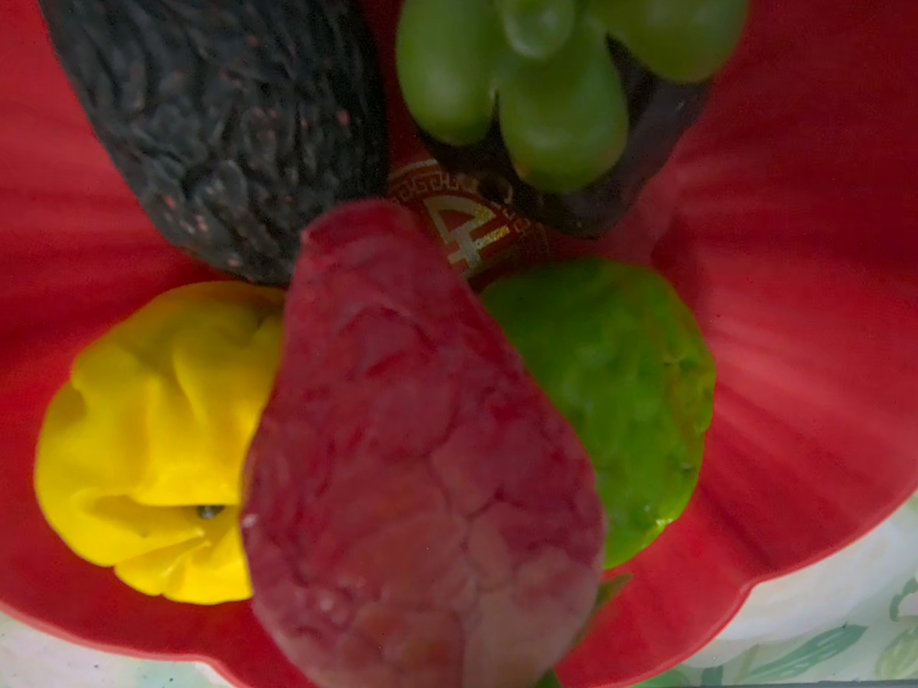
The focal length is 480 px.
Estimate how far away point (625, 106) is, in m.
0.07
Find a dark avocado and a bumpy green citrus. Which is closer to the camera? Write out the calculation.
Dark avocado: pixel (225, 104), depth ≈ 7.1 cm
Bumpy green citrus: pixel (616, 398), depth ≈ 9.9 cm
Comparison: 7.1 < 9.9
Closer to the camera: dark avocado
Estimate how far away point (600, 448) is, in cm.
9.8
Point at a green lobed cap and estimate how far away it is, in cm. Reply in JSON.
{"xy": [550, 67], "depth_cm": 6.7}
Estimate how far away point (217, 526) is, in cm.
9.8
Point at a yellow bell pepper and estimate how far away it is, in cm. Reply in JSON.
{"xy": [151, 443], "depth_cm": 8.8}
